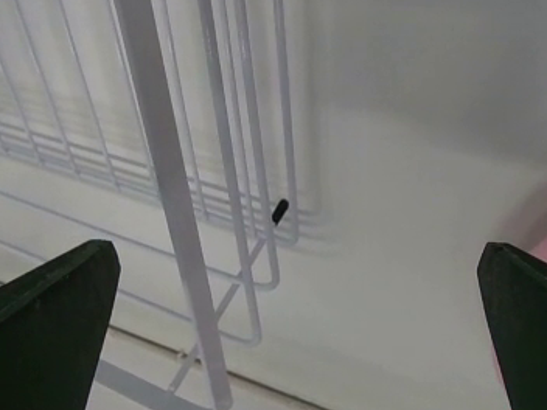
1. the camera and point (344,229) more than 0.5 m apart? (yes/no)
No
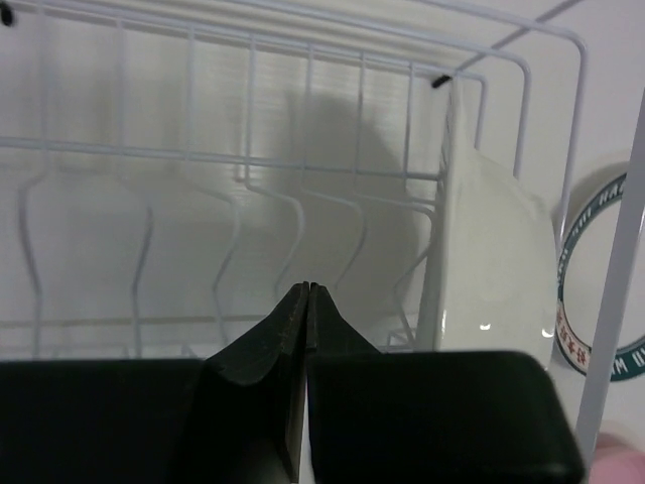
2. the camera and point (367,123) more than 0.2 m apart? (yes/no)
Yes
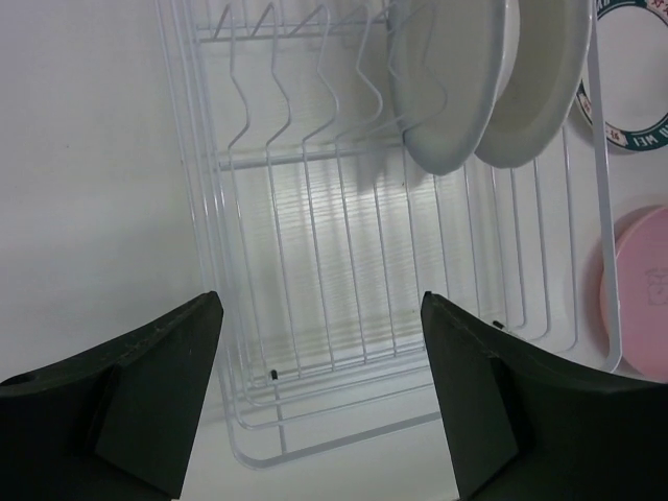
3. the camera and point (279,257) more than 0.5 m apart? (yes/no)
No
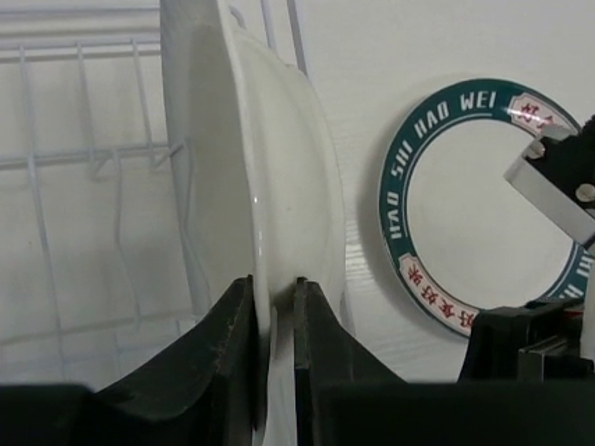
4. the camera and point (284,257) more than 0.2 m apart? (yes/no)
No
